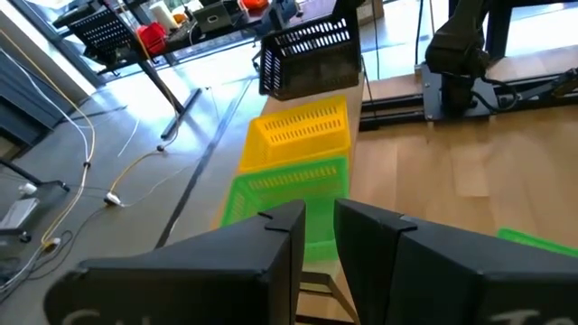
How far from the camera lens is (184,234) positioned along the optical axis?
1.603 metres

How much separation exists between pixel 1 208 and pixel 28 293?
91.7cm

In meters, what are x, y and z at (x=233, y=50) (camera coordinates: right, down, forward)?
(-0.630, -1.237, 3.151)

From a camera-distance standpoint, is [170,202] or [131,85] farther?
[131,85]

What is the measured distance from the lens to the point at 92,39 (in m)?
1.871

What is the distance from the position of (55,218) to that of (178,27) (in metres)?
1.726

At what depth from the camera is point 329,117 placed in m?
0.461

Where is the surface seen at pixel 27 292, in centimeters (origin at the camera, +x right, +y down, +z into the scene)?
(-150.9, 73.5, 165.3)

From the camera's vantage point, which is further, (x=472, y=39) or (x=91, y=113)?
(x=91, y=113)

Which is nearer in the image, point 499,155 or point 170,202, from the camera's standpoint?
point 499,155

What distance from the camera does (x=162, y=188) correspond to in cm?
193.7

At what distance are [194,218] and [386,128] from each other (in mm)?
1320

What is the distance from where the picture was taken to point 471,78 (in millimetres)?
513

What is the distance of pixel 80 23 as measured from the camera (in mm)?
1799

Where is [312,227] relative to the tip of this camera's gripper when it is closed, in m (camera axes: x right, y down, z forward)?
(0.016, 0.060, 0.256)

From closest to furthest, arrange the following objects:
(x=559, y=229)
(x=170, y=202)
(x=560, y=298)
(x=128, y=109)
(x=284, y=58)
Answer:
(x=560, y=298)
(x=559, y=229)
(x=284, y=58)
(x=170, y=202)
(x=128, y=109)

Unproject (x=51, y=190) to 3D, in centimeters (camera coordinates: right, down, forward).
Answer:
(-179.5, 19.1, 215.4)

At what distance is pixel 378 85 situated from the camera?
2.317 ft

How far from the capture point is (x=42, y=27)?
116.28 inches

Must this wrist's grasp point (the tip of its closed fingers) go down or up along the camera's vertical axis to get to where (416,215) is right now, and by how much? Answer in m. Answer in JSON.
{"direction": "down", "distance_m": 0.066}

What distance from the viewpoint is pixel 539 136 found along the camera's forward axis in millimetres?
501

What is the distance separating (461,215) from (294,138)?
29.3cm

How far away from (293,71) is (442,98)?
11.71 inches

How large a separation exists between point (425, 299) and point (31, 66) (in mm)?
4022

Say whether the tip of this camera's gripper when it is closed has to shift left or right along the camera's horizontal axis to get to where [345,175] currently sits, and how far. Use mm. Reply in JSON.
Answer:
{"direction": "right", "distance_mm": 57}

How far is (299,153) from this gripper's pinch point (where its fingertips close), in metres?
0.364

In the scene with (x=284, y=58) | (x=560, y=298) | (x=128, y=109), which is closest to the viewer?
(x=560, y=298)
